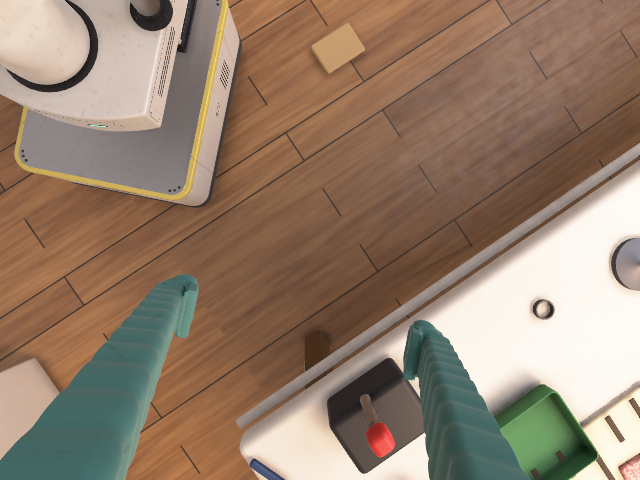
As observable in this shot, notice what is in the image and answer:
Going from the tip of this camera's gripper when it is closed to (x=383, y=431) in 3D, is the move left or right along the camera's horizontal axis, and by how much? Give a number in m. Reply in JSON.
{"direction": "right", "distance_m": 0.085}

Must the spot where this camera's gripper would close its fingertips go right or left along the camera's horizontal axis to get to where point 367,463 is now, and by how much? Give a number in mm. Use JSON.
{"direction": "right", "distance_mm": 82}

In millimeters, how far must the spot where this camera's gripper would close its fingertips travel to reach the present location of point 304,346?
1004

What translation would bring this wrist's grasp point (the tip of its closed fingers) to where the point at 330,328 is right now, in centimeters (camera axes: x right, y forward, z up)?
(5.8, 94.8, -26.9)

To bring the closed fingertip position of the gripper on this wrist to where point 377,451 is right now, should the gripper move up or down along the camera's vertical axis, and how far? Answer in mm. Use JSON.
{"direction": "down", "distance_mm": 151}

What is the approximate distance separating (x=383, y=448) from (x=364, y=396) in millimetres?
96

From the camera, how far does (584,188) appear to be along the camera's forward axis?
1.938ft

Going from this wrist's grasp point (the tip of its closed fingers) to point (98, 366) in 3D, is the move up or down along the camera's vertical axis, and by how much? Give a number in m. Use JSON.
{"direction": "up", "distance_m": 0.034}

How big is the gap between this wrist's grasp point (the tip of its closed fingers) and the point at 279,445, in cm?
34.4

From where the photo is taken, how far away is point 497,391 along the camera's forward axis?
53.1 cm

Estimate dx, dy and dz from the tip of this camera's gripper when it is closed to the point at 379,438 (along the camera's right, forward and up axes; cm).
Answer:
(8.0, 4.9, -13.7)

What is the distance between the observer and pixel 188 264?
1.22 metres

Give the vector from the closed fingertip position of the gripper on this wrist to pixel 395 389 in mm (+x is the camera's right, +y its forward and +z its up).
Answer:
(122, 151, -132)

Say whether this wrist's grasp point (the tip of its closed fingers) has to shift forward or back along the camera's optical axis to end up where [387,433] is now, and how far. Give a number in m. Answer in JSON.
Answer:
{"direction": "forward", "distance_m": 0.052}

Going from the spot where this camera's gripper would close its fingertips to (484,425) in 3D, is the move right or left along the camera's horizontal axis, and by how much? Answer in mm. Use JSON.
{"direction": "right", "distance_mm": 80}

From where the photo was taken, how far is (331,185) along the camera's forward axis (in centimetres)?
124.3

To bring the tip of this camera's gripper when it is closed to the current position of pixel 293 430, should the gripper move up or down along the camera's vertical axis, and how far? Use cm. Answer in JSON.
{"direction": "down", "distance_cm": 23.4}

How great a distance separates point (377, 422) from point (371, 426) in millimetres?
18

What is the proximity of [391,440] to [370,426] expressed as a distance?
0.04m

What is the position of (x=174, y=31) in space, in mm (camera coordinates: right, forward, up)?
(-340, 744, 488)
